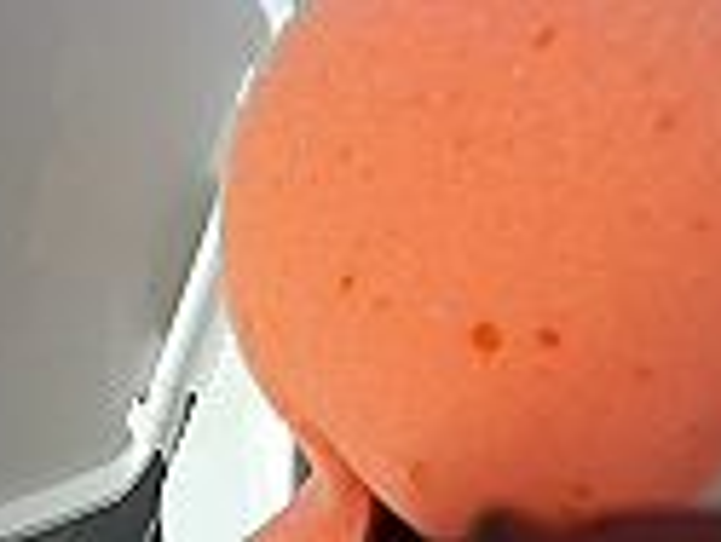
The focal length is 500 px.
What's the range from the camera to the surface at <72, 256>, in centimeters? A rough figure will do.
24cm
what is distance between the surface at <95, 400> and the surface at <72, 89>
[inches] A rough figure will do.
6in
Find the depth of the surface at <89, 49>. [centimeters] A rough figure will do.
21cm
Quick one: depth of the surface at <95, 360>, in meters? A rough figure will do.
0.26m
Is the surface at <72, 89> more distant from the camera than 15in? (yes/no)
No
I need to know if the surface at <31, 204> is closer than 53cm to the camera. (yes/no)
Yes
